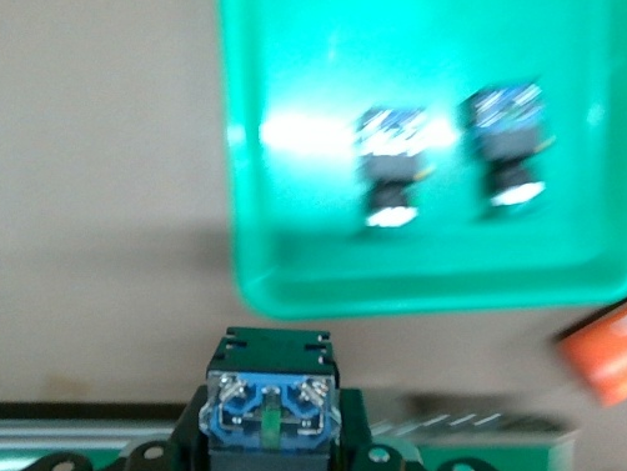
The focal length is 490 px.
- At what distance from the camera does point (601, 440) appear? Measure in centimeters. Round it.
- 33 cm
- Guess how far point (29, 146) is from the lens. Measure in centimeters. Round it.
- 30 cm
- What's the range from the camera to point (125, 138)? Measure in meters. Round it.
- 0.30 m
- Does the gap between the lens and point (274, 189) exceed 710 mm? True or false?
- false
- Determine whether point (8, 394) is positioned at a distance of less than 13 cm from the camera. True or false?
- false
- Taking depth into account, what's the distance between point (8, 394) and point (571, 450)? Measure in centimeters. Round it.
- 38 cm
